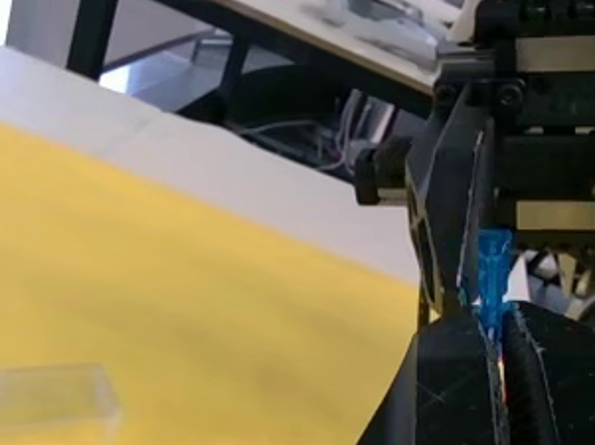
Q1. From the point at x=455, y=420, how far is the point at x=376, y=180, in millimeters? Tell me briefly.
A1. distance from the point at x=455, y=420 to the point at x=376, y=180 is roughly 132 mm

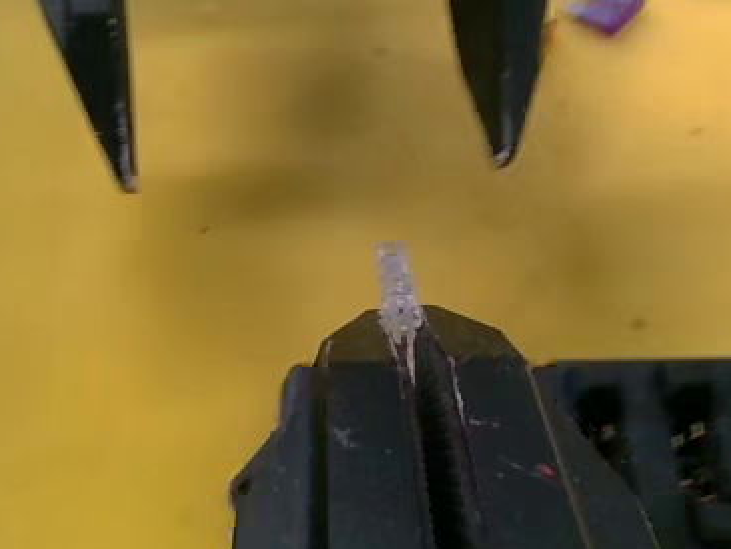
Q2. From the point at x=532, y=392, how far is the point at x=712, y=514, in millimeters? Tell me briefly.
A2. distance from the point at x=532, y=392 to the point at x=712, y=514 is roughly 68 mm

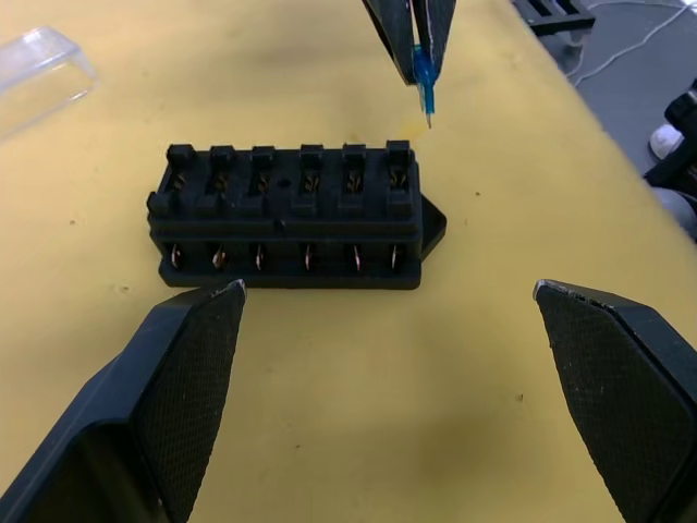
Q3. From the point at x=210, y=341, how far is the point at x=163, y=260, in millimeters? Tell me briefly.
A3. distance from the point at x=210, y=341 to the point at x=163, y=260 is roughly 87 mm

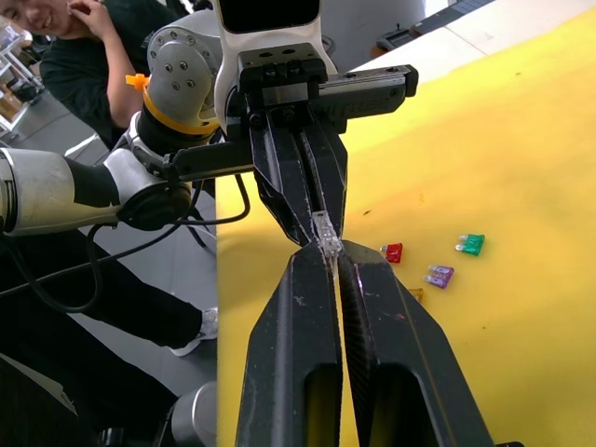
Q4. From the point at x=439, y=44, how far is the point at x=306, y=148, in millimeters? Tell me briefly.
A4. distance from the point at x=439, y=44 to the point at x=306, y=148 is roughly 507 mm

